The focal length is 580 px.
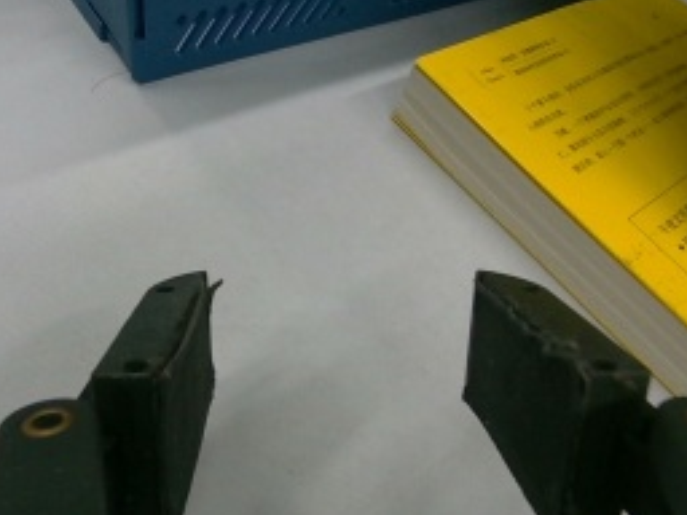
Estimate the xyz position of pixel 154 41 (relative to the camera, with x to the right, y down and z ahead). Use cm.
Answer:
(-5.4, -6.1, 16.3)

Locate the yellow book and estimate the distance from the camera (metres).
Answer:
[653,164], 0.169 metres

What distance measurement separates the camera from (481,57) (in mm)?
176

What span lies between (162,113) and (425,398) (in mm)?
108

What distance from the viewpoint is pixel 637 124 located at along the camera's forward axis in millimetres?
178

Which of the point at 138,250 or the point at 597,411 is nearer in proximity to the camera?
the point at 597,411

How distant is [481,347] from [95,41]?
154 millimetres

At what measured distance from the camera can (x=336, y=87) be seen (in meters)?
0.192

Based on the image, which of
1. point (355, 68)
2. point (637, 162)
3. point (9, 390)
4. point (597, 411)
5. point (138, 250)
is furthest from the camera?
point (355, 68)

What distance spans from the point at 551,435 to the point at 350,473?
57 mm

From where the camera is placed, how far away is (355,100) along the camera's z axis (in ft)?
0.627

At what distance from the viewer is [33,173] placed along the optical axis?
5.73 inches

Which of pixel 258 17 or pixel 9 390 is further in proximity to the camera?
pixel 258 17

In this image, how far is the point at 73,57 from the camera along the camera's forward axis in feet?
0.565

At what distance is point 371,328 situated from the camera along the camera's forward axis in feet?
0.473

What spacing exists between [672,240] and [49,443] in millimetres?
149

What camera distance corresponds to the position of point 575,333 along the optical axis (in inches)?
3.16

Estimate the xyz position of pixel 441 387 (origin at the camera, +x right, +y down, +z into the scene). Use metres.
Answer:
(0.023, 0.031, 0.140)
